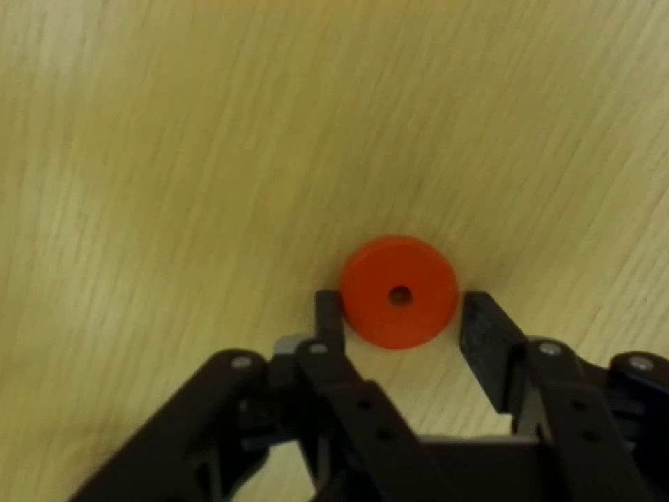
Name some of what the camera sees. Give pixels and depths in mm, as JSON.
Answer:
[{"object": "tile", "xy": [398, 271], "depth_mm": 162}]

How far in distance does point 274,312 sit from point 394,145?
0.067 metres

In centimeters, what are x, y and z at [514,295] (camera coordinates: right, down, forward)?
(6.0, 1.5, 17.3)

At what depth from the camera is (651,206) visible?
16.6 centimetres

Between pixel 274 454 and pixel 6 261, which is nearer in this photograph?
pixel 6 261

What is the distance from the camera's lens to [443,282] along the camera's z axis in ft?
0.537

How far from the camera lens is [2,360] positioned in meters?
0.174

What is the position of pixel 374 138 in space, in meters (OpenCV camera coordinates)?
(0.012, -0.035, 0.158)

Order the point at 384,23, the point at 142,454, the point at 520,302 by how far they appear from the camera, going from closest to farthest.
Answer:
the point at 142,454, the point at 384,23, the point at 520,302

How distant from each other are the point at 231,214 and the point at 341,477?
0.318 feet

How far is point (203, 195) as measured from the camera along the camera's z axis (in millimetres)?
161

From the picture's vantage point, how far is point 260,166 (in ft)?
0.522

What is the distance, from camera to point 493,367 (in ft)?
0.466

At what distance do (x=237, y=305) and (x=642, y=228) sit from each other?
133mm

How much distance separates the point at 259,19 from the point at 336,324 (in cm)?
9.1

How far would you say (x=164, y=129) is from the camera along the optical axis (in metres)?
0.155

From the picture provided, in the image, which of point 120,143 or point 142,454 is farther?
point 120,143

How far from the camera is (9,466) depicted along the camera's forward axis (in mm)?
185
